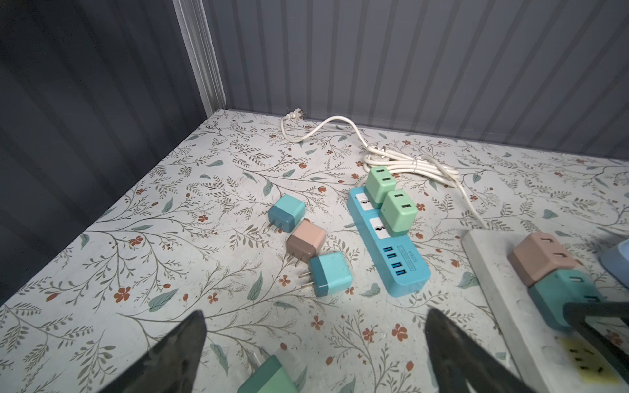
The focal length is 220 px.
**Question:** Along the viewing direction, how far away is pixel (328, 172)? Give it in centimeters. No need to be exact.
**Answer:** 43

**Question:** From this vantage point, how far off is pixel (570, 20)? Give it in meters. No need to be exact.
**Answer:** 0.40

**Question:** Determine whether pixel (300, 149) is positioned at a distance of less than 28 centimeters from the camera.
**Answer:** no

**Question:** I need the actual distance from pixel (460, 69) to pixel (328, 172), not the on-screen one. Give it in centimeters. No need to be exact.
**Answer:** 36

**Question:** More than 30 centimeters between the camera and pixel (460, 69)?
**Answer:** yes

